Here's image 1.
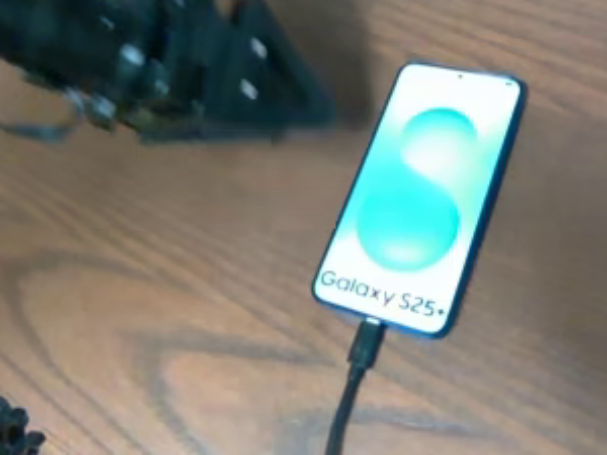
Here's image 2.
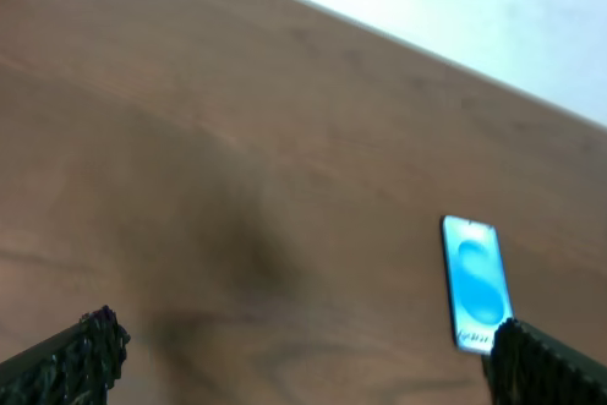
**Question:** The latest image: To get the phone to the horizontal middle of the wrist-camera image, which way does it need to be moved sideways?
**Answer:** Left.

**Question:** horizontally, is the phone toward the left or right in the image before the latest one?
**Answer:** Right.

